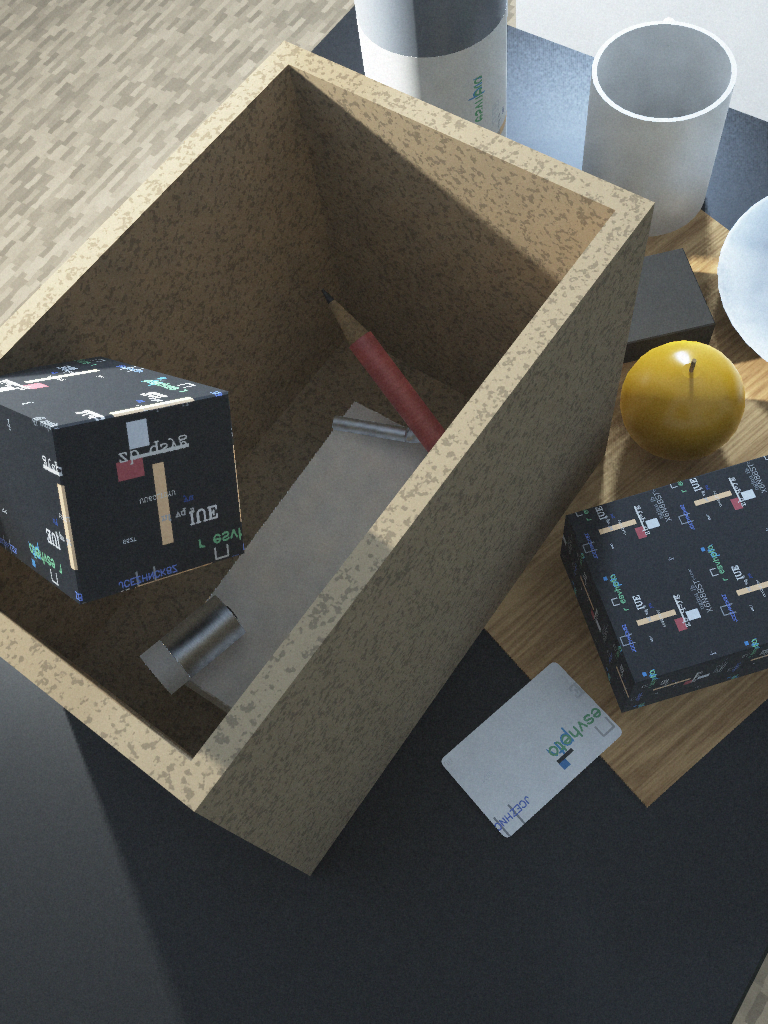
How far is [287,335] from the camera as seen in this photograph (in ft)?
1.965

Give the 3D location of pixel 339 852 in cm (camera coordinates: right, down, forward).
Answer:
(-2.4, 18.2, 52.9)

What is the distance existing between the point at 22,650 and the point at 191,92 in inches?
71.19

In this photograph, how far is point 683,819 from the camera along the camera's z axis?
20.37 inches

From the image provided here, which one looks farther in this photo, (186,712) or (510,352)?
(186,712)

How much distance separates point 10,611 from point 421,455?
23.7cm

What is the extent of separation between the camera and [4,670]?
1.948ft

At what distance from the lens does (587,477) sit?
0.600m

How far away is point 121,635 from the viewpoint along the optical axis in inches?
23.21

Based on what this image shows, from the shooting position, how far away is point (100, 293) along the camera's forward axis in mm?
444

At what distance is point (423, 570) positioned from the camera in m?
0.405

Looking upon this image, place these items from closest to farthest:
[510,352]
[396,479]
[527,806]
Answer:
[510,352], [527,806], [396,479]

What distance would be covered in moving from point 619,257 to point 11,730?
426 millimetres

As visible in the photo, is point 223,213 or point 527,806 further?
point 527,806

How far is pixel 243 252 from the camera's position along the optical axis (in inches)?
20.40

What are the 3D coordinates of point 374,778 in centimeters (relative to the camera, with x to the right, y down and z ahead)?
(-0.5, 14.3, 53.2)

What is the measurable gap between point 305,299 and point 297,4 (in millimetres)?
1673
